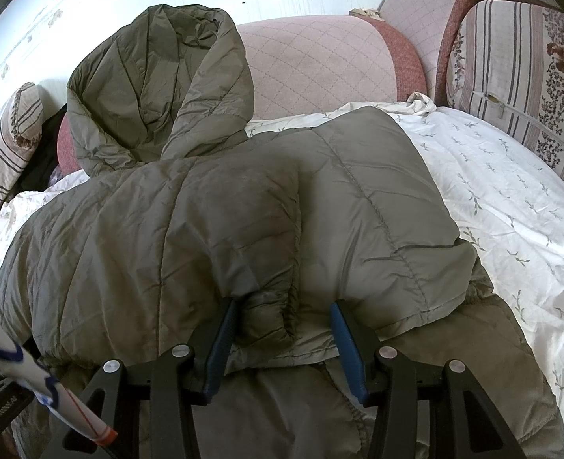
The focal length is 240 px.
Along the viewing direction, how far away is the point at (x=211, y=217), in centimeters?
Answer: 12.0 centimeters.
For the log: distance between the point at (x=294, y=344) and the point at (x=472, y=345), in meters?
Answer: 0.092 meters.
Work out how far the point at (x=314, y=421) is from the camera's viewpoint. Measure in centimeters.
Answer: 8.6 centimeters.
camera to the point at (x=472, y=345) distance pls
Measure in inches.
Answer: 3.2 inches.
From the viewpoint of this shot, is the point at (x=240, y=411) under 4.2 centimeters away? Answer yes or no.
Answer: No.
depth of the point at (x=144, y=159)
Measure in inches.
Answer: 13.0 inches.
